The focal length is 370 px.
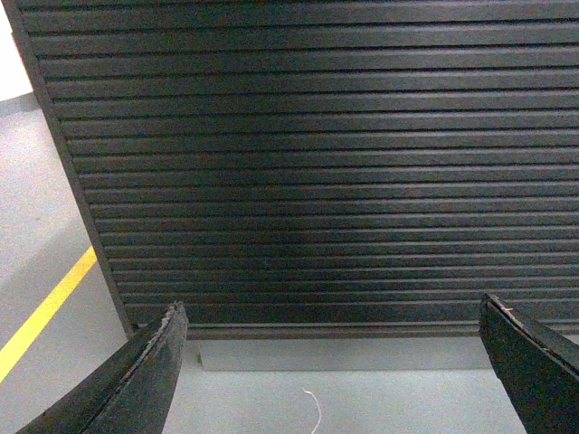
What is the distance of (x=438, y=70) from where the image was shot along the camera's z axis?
39.5cm

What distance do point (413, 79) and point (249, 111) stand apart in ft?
0.615

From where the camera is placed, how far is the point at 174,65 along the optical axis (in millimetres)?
394

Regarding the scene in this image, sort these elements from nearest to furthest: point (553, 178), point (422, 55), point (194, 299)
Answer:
point (422, 55), point (553, 178), point (194, 299)

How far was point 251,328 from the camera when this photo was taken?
1.957 ft

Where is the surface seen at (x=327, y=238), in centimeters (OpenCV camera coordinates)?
(4.0, 2.0, 50.2)

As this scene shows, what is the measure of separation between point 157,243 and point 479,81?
1.498 ft

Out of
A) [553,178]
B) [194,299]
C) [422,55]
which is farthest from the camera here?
[194,299]

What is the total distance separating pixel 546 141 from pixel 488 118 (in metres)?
0.082

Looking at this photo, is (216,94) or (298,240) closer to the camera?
(216,94)

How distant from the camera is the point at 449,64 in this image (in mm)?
389

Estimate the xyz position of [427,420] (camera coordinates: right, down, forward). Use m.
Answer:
(0.229, 0.350, 0.632)

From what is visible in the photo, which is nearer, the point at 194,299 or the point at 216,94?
the point at 216,94

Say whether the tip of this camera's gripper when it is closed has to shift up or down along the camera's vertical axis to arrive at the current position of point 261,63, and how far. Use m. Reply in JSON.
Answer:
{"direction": "up", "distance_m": 0.197}

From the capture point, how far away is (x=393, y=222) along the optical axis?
0.490 metres

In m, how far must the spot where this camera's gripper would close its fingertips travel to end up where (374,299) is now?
0.481

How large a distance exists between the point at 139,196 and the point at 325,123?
26.0 centimetres

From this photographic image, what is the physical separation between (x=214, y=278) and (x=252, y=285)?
0.058 m

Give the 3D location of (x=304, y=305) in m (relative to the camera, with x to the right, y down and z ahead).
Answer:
(0.010, 0.128, 0.566)

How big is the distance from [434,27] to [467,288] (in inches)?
14.56

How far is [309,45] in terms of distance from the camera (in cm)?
38.0

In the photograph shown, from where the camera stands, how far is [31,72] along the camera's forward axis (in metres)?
0.402

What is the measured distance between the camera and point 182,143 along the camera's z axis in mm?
438

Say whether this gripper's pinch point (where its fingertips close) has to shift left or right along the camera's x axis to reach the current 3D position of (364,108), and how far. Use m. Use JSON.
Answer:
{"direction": "right", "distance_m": 0.067}

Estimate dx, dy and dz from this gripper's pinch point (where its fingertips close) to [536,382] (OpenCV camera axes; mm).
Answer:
(43, 12, -23)

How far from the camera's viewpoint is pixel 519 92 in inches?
15.95

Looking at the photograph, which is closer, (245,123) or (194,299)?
(245,123)
